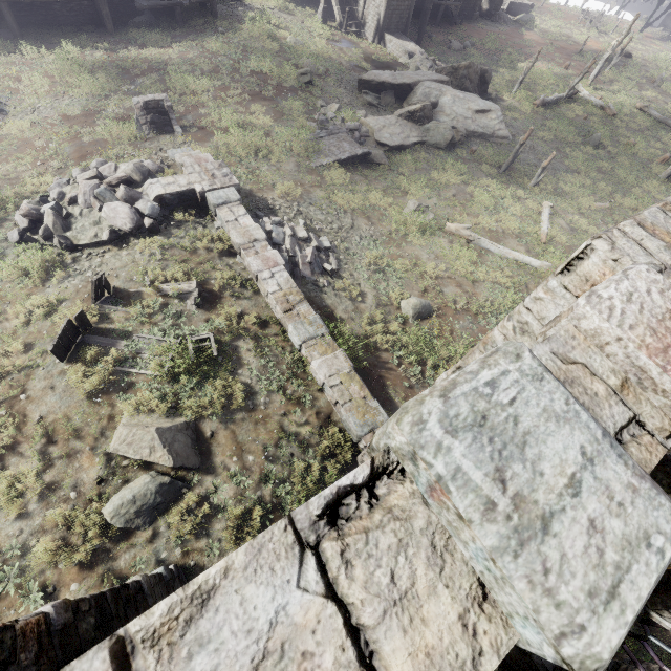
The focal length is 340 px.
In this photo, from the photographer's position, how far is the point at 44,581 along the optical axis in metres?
5.23

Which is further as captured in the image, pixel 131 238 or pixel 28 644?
pixel 131 238

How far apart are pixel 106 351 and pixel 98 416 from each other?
4.96ft

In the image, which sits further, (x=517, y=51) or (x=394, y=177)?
(x=517, y=51)

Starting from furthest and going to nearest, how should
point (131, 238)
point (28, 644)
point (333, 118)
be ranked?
point (333, 118) → point (131, 238) → point (28, 644)

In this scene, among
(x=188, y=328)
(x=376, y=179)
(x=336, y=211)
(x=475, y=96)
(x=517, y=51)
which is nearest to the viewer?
(x=188, y=328)

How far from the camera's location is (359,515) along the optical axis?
103 cm

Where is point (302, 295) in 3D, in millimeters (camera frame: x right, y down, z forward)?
(-859, -1050, 8727)

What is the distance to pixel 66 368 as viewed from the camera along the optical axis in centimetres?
702

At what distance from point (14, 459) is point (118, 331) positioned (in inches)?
118

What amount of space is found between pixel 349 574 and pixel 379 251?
11.9 m

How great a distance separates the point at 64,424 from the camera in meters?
6.41

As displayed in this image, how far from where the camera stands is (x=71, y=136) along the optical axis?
43.5ft

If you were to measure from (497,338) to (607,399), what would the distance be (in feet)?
5.02

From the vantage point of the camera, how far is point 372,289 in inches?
436

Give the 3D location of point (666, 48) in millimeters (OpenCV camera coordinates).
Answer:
(46093, -39957, 46750)

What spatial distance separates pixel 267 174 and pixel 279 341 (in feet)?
25.7

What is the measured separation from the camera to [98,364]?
7105 millimetres

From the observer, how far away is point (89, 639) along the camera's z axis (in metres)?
2.49

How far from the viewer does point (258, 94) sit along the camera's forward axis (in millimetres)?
16734

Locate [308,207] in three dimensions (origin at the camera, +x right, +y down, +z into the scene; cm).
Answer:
(-99, -476, 1245)

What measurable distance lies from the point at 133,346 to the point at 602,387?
8287 millimetres

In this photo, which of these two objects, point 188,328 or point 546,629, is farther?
point 188,328
